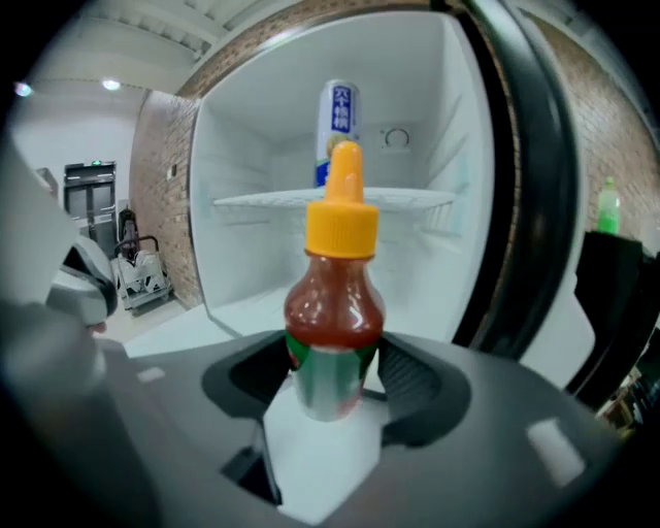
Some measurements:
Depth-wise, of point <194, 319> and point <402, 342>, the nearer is point <402, 342>.
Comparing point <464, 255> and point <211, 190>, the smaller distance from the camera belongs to point <464, 255>.
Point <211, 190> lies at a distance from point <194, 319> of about 31.8 cm.
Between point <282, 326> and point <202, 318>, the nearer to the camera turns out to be point <282, 326>.
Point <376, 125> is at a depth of 25.0 cm.
